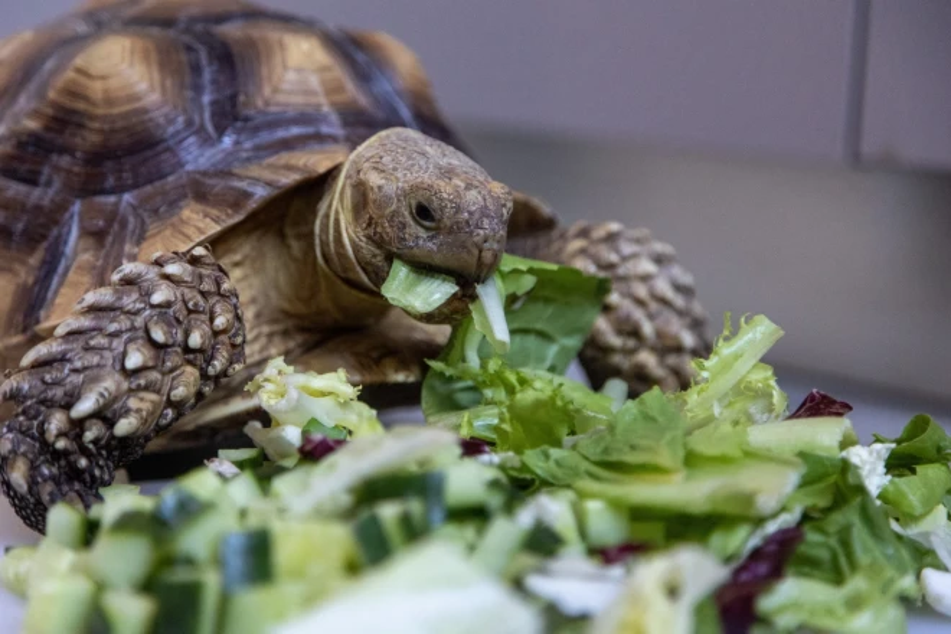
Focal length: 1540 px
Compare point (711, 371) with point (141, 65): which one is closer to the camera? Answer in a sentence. That's point (711, 371).
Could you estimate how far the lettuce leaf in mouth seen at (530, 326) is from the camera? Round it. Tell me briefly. 51cm or so.
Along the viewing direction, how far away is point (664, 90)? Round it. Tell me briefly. Roughly 68cm.
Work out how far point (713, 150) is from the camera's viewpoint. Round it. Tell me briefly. 67cm.
